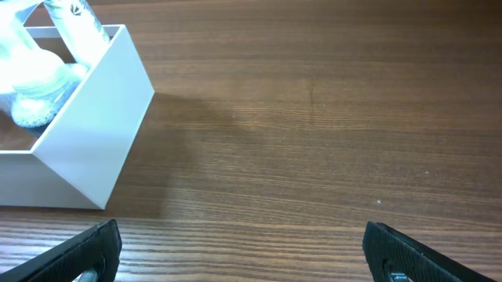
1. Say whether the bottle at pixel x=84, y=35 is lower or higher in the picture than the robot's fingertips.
Higher.
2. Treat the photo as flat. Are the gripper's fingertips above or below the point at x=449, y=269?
Above.
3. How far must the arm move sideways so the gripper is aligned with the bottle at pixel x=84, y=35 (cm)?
15.9 cm to the left.
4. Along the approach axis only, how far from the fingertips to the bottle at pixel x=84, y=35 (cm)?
18.8 cm.
